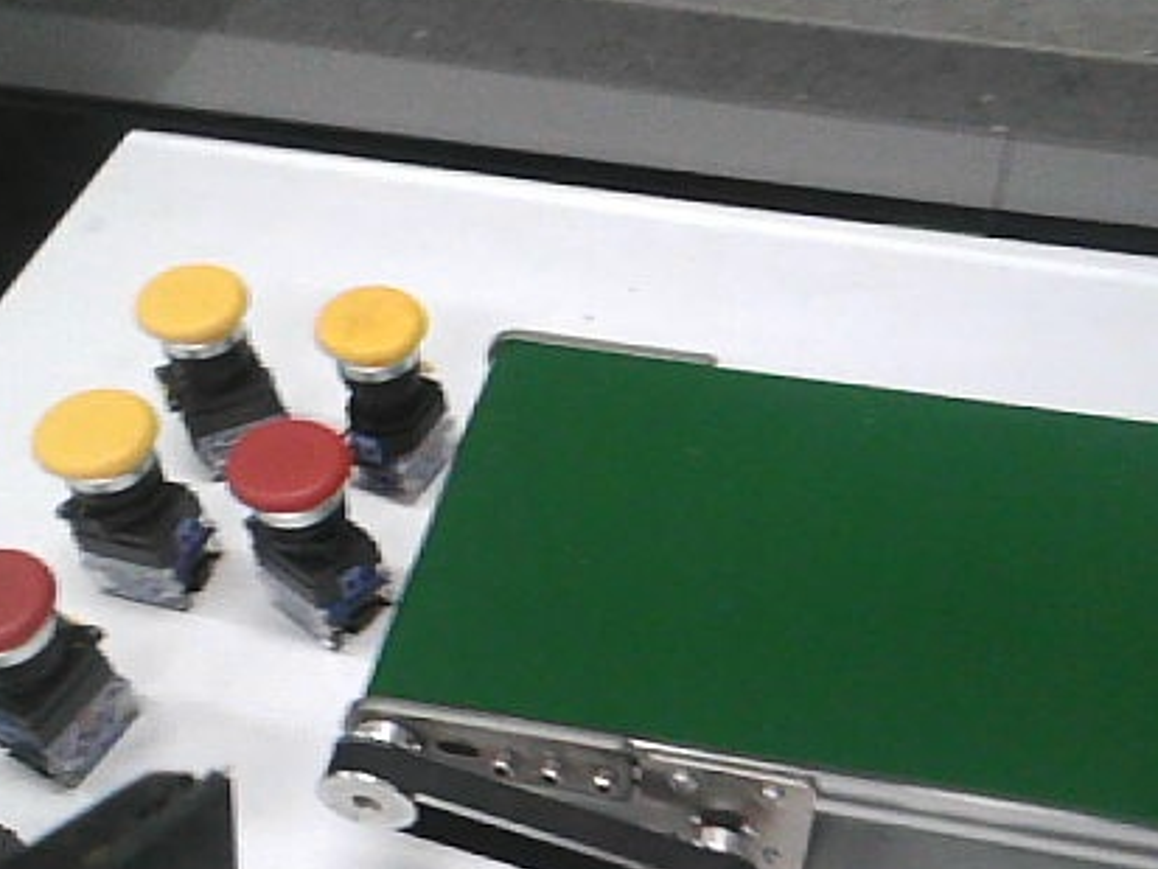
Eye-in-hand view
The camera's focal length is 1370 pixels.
**What would you say the width of the yellow button at (371, 326) is? (Unit: mm) Reply in plain English.**
The true width of the yellow button at (371, 326) is 37 millimetres.

**Looking at this photo, is the long glossy green conveyor belt at (1064, 609) or the yellow button at (371, 326) farther from where the picture was taken? Reply in plain English.**
Between the yellow button at (371, 326) and the long glossy green conveyor belt at (1064, 609), the one that lies farther from the camera is the yellow button.

